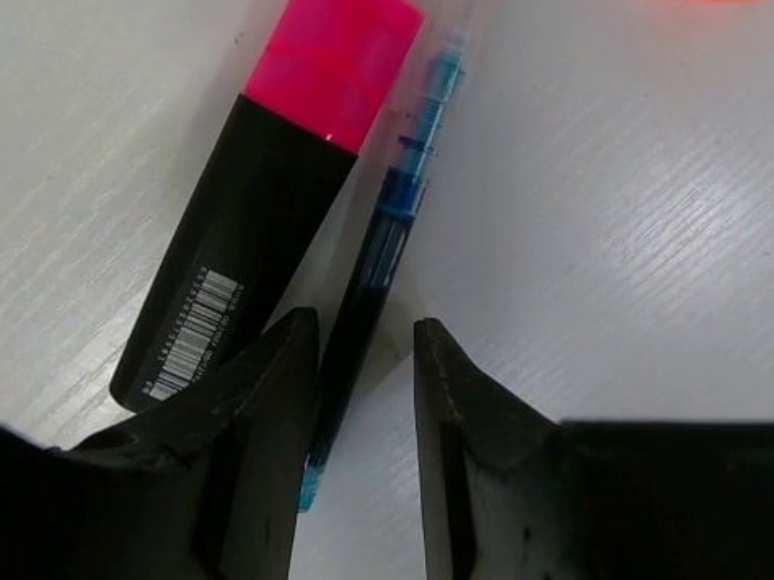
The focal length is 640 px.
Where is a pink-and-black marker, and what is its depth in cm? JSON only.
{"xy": [320, 82], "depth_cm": 12.6}
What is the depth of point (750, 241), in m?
0.161
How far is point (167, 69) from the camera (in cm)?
13.6
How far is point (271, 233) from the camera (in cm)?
13.3
